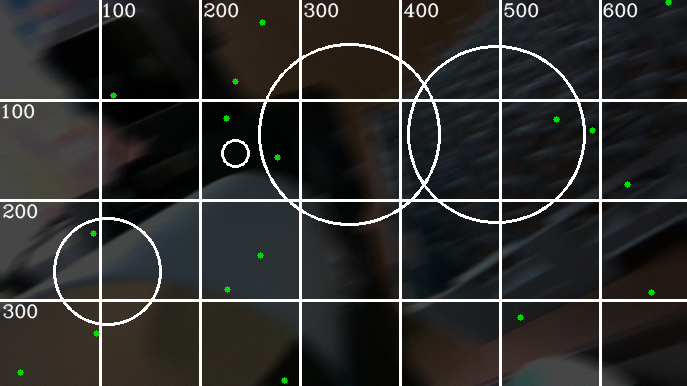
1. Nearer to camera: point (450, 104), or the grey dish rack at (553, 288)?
the grey dish rack at (553, 288)
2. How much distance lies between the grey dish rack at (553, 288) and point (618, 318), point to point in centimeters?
4.9 cm
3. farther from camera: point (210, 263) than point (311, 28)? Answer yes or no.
no
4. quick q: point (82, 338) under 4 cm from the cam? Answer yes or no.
no
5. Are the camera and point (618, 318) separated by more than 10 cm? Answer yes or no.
yes
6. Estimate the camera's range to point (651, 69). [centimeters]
33.5 cm
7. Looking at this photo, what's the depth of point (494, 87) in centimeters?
53.0 cm
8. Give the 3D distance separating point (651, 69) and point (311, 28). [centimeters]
62.5 cm
